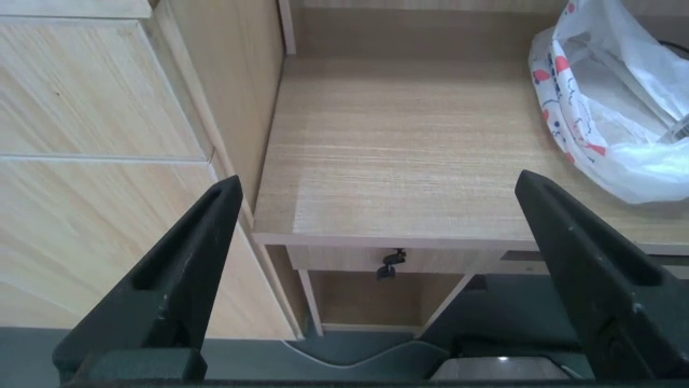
Prompt: What's the distance between the spot at (424, 95) and the spot at (420, 21), in cm? Return JSON.
Response: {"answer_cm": 20.3}

Prompt: I want the one farther from the camera, the spot at (508, 32) or the spot at (424, 95). Return JSON.
Response: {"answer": "spot at (508, 32)"}

Prompt: From where the camera stands, is the spot at (197, 81) or the spot at (578, 293) closer? Return JSON.
Response: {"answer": "spot at (578, 293)"}

